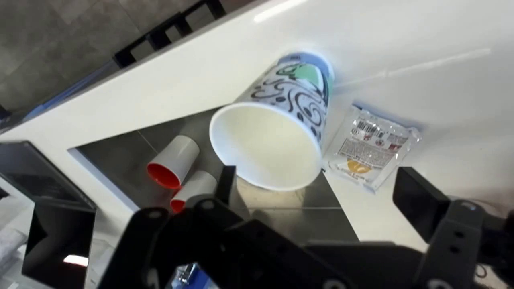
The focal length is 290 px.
Query: How far should the jaws open to grab the flat packet, in m? Leave out the unit.
Result: 0.071
Query: Say the depth of the sink. [m] Leave out the unit.
Result: 0.711
Query: Depth estimate for the flat packet, please. [m] Leave out the unit.
Result: 0.309
Query: How far off is the sink at (321,219) from the flat packet at (369,149), in m? Leave out the unit.
Result: 0.440
